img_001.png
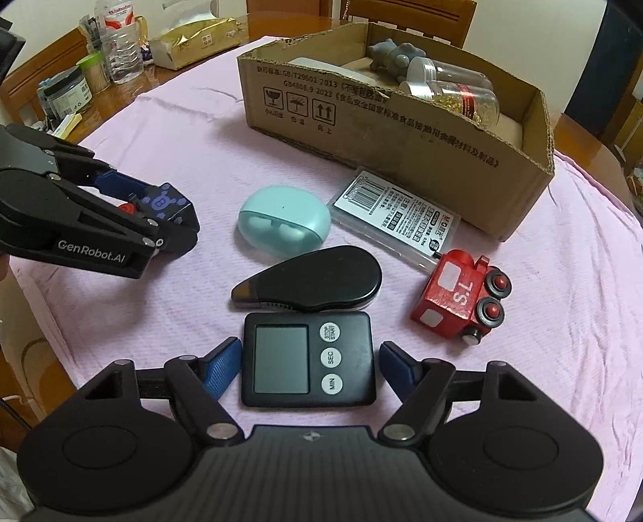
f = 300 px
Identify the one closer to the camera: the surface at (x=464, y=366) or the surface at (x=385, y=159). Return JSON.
{"estimate": "surface at (x=464, y=366)"}

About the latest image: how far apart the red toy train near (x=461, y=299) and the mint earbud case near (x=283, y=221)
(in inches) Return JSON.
{"estimate_in": 4.4}

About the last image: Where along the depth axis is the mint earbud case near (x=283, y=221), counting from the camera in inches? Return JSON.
{"estimate_in": 6.9}

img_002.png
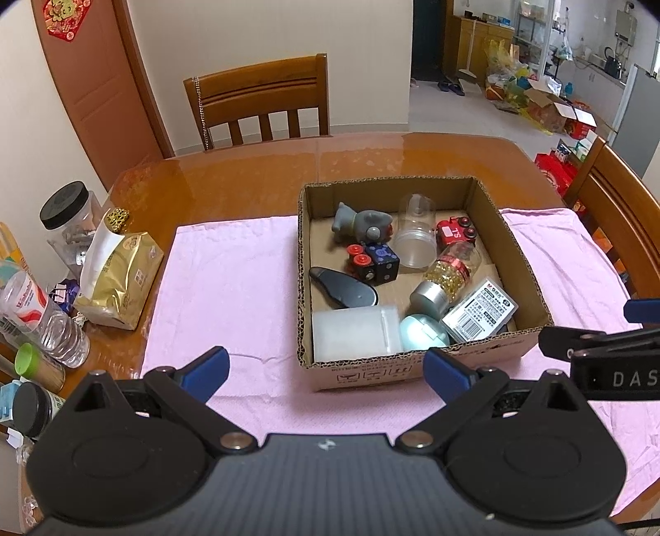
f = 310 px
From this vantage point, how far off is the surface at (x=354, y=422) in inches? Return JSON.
{"estimate_in": 11.0}

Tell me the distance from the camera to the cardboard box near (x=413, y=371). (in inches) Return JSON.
{"estimate_in": 10.7}

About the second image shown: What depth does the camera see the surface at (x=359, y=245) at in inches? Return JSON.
{"estimate_in": 14.1}

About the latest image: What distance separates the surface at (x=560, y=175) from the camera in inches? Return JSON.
{"estimate_in": 48.8}

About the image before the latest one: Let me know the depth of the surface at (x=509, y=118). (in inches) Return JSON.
{"estimate_in": 11.2}

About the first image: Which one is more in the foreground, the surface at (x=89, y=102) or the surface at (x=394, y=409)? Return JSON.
{"estimate": "surface at (x=394, y=409)"}

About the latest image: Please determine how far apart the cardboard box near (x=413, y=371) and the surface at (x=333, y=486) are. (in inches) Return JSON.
{"estimate_in": 9.7}

